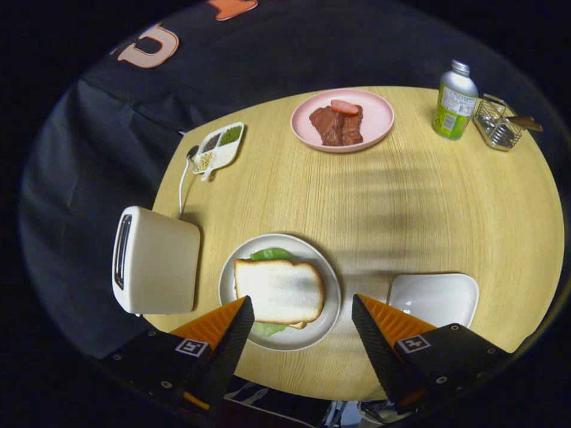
Give a pixel on a grey plate, and its distance along the optical axis in meters.
[326, 315], 0.23 m

Depth estimate for the spot at [191, 288], please. No need to be exact.
That's 0.34 m.

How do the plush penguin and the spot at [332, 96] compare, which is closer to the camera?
There isn't a plush penguin in this view.

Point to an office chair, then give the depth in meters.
I can't answer that: there isn't an office chair in the photo.

Next: the cream toaster or the spot at [182, 208], which is closer to the camera?
The cream toaster sits closer.

